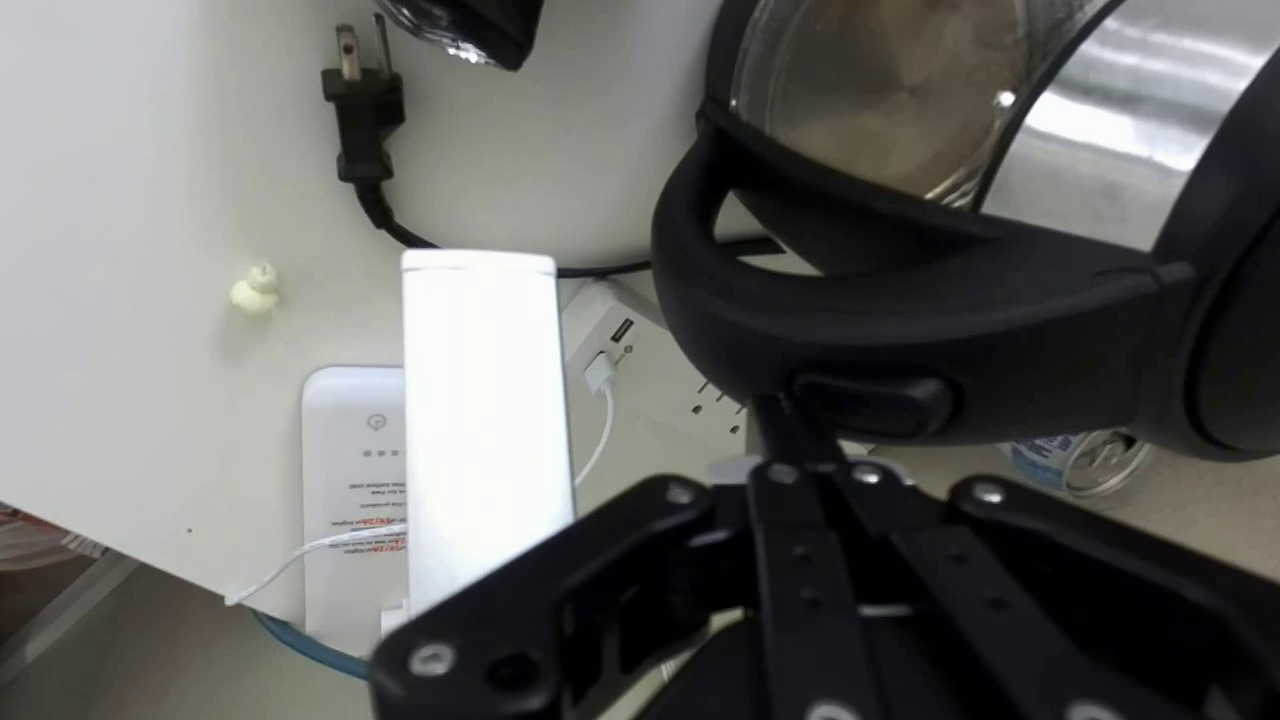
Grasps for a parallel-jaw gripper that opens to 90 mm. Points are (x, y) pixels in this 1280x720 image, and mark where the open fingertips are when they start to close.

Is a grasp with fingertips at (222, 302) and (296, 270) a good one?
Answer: Yes

